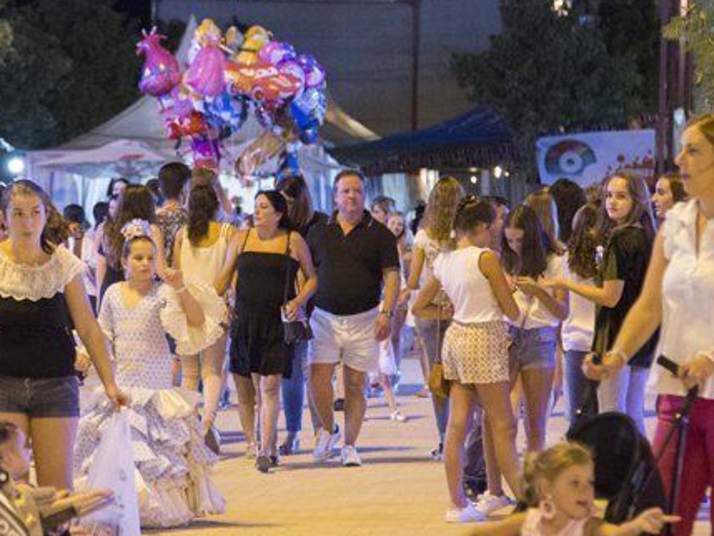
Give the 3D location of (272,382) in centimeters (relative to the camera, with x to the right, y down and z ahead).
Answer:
(-65, 88, 1614)

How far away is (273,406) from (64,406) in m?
6.54

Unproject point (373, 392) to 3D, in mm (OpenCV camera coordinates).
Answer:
(193, 1449, 24570)

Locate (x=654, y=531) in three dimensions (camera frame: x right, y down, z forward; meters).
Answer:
(0.94, 0.84, 6.71)

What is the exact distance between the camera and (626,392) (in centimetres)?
1225

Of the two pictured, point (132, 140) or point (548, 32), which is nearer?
point (132, 140)

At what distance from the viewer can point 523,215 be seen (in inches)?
546

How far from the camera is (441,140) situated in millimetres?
45633

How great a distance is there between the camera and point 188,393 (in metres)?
18.3

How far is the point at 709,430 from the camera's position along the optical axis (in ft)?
23.8

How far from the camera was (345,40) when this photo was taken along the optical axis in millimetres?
68956

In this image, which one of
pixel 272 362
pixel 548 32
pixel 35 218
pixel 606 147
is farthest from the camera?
pixel 548 32

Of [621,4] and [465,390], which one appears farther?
[621,4]

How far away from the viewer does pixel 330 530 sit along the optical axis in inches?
494

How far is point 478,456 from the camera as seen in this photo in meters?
13.8

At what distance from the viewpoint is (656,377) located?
7.43 meters

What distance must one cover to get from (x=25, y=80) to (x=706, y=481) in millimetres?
55210

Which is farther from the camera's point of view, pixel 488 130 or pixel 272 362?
pixel 488 130

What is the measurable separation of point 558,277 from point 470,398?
1177 mm

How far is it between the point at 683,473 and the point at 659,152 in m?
19.4

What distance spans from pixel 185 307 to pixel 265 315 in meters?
3.27

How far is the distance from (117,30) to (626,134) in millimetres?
32512

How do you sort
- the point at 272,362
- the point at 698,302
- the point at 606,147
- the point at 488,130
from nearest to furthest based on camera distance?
the point at 698,302 → the point at 272,362 → the point at 606,147 → the point at 488,130
